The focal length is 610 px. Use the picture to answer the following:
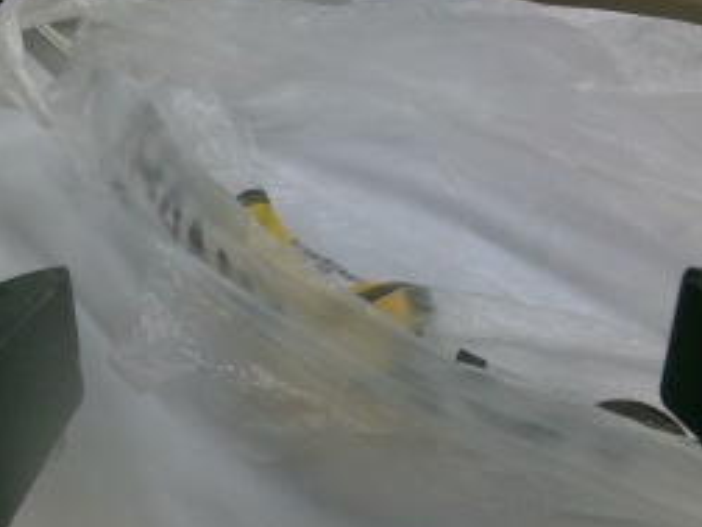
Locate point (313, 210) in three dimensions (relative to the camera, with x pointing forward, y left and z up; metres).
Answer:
(0.263, 0.017, 0.023)

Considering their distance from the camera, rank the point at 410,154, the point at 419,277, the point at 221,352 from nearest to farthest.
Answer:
the point at 221,352
the point at 419,277
the point at 410,154

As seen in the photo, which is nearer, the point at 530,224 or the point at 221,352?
the point at 221,352

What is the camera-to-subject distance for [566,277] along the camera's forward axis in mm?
226

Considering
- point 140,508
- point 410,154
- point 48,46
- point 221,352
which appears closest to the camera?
point 140,508

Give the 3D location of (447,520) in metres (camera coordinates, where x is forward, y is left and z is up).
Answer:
(0.152, -0.023, -0.063)

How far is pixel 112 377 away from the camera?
0.18 m

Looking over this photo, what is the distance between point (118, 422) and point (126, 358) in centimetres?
2.4

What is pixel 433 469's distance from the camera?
0.16m

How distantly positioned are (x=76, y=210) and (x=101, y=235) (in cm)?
2.6

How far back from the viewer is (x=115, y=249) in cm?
23.7

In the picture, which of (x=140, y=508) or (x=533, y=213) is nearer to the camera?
(x=140, y=508)

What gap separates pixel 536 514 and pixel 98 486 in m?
0.11

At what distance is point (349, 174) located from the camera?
28.6cm

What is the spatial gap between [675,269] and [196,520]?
18.9cm

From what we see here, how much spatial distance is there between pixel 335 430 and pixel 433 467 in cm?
2.8

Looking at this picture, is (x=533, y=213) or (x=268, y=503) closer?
(x=268, y=503)

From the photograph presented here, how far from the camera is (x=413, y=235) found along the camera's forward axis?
24.7cm

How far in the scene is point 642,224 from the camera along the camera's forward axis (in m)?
0.25

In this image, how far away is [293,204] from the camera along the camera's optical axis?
26.6cm

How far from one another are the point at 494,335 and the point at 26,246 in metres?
0.18

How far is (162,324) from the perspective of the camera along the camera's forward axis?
19.5cm

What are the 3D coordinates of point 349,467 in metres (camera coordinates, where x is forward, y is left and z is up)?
(0.162, 0.001, -0.054)
